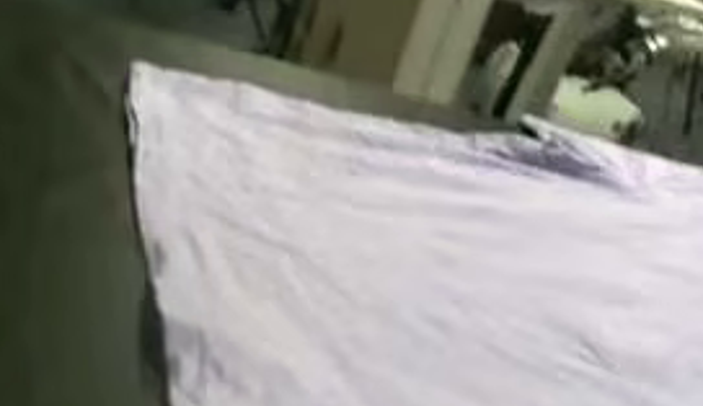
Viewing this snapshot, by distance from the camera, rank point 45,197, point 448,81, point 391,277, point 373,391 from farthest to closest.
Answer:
1. point 448,81
2. point 391,277
3. point 45,197
4. point 373,391

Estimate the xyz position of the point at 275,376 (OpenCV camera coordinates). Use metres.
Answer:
(-0.031, 0.070, 0.339)

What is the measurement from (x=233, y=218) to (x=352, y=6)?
1.330 metres

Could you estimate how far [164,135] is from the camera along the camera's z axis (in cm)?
48.6

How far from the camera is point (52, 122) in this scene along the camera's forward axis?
1.512 ft

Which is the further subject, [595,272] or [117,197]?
[595,272]

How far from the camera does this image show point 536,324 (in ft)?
1.464

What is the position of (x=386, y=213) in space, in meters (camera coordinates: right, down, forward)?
(0.018, 0.007, 0.500)

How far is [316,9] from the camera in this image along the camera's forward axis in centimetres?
195.5

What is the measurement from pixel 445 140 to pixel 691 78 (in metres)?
4.001

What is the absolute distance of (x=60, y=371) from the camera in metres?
0.300

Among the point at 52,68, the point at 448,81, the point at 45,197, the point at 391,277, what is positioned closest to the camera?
the point at 45,197

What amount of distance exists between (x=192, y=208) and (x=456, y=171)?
214 millimetres

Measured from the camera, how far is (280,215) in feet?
1.494

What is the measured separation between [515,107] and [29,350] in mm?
1518

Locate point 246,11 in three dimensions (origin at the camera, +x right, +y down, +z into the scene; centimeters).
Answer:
(-43.6, -77.1, 349.9)

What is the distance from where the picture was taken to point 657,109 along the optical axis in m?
4.060

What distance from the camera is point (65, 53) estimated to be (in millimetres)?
545

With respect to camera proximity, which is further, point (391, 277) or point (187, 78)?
point (187, 78)

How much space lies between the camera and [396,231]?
48.3 cm

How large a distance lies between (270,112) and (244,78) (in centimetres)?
5.3

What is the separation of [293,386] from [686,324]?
269mm

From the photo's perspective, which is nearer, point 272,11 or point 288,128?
point 288,128
